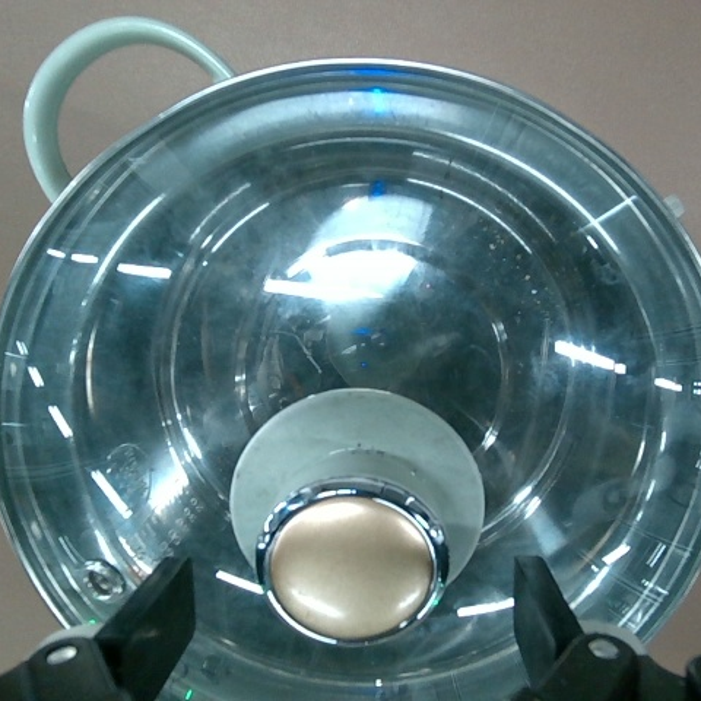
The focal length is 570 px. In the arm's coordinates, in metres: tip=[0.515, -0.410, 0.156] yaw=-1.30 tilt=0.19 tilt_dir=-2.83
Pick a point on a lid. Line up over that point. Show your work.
Lid: at (186, 270)
Spot straight below the gripper: (354, 570)
Error right in the picture: about -0.058 m
Error up in the picture: about 0.082 m
Picture right, in the arm's axes = (cos(yaw), sin(yaw)) = (cos(-1.30), sin(-1.30)) = (0.267, -0.964)
Picture up, in the arm's axes = (-sin(yaw), cos(yaw)) = (0.964, 0.267)
Move = error right * picture right + error up * picture up = -0.058 * (0.267, -0.964) + 0.082 * (0.964, 0.267) = (0.064, 0.078) m
Target = tip + move = (0.515, -0.410) + (0.064, 0.078) = (0.579, -0.332) m
Distance to move = sqrt(0.064^2 + 0.078^2) = 0.101 m
Lined up already (within 0.02 m)? 0.101 >= 0.02, so no
